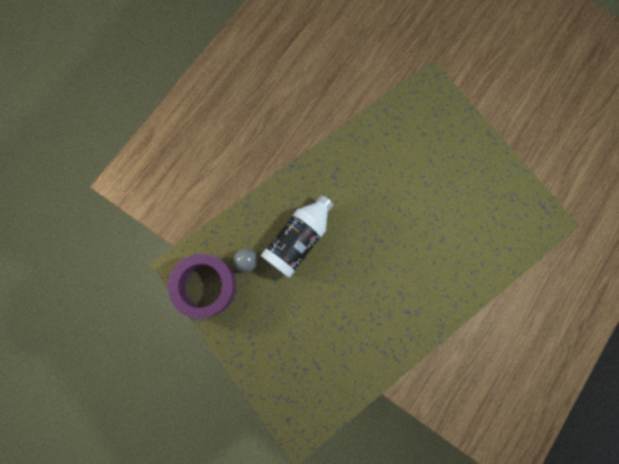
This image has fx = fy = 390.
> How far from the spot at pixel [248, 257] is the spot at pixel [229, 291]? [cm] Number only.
6.7
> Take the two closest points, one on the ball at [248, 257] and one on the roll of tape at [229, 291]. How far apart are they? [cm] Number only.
1.0
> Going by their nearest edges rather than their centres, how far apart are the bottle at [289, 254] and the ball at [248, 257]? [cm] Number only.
0.9
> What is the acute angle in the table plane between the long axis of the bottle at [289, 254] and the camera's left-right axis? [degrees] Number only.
53
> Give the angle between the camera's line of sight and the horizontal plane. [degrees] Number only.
80
